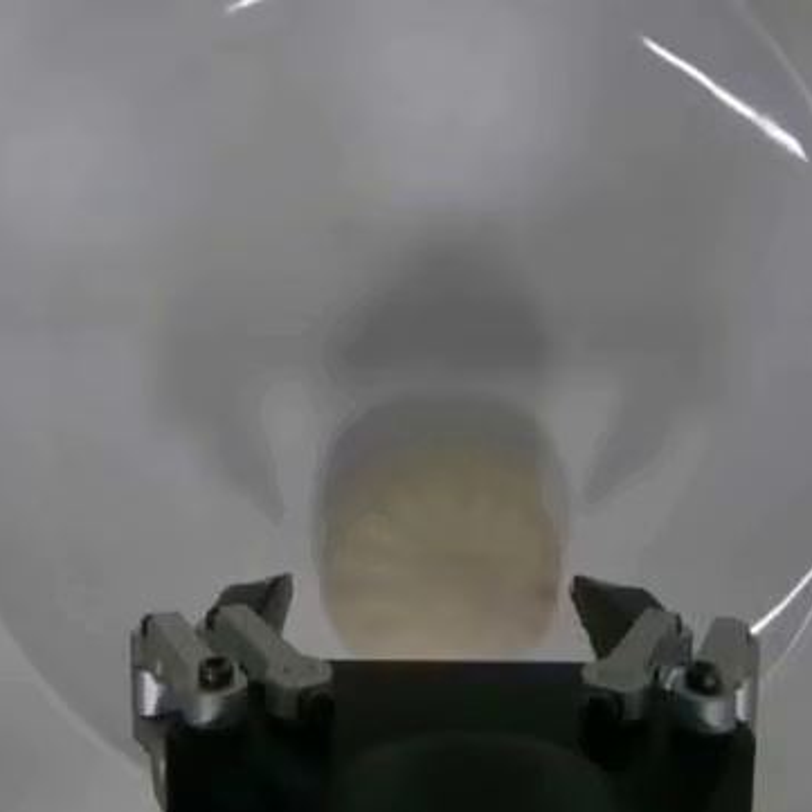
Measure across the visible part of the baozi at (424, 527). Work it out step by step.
True size ≈ 9.0 cm
Opposite edges: (316, 527), (565, 527)
Apparent size = 565 − 316 = 249 px
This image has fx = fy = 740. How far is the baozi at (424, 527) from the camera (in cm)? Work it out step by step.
Depth = focal length × true size / apparent size = 740 × 9.0 / 249 = 26.7 cm
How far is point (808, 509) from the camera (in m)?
0.271
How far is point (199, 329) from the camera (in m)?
0.257
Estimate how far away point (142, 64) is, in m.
0.243
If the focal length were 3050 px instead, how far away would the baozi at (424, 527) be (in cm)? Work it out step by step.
Depth = focal length × true size / apparent size = 3050 × 9.0 / 249 = 110.2 cm
